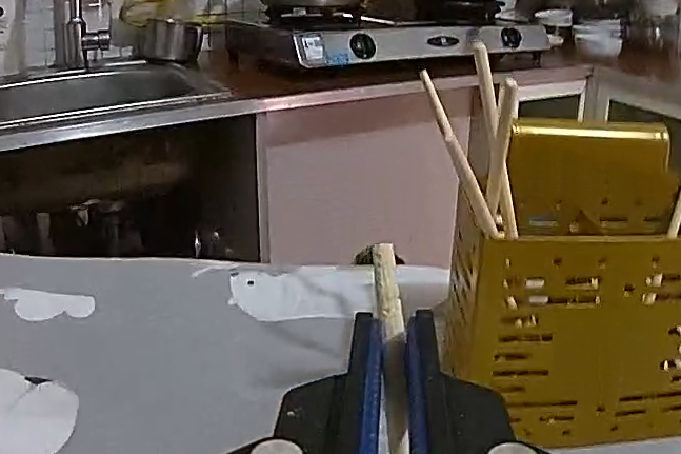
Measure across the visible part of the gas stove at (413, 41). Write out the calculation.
True span: about 77.6 cm
Endpoints: (225, 40), (549, 43)
Apparent span = sqrt((549 - 225)^2 + (43 - 40)^2) = 324 px
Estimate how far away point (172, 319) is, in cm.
42.4
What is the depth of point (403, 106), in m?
1.328
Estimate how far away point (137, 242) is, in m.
1.462
